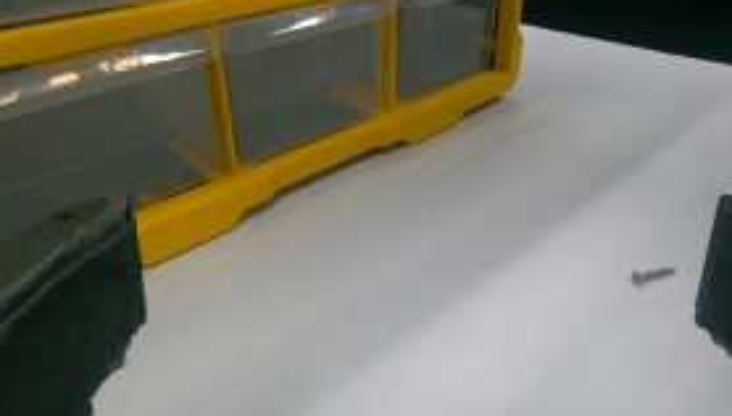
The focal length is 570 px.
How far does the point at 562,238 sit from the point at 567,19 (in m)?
0.452

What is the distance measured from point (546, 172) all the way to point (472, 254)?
102 mm

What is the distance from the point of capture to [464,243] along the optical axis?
0.299m

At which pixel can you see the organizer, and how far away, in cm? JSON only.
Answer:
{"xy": [209, 59], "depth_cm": 26.4}

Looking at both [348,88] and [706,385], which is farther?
[348,88]

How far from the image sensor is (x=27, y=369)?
2.61 inches

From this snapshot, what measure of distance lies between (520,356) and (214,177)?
177 mm

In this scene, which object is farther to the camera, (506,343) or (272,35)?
(272,35)

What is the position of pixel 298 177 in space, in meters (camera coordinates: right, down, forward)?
(-0.039, -0.018, 0.335)

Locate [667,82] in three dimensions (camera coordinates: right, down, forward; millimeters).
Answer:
(261, -108, 486)

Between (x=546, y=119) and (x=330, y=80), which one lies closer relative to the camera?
(x=330, y=80)

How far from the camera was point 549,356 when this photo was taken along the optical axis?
235mm

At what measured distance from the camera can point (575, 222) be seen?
31.5 cm

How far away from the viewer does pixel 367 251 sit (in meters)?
0.295

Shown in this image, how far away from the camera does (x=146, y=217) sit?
0.279 m

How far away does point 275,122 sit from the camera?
320 mm

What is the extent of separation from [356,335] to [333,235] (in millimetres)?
73

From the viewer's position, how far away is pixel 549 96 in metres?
0.463
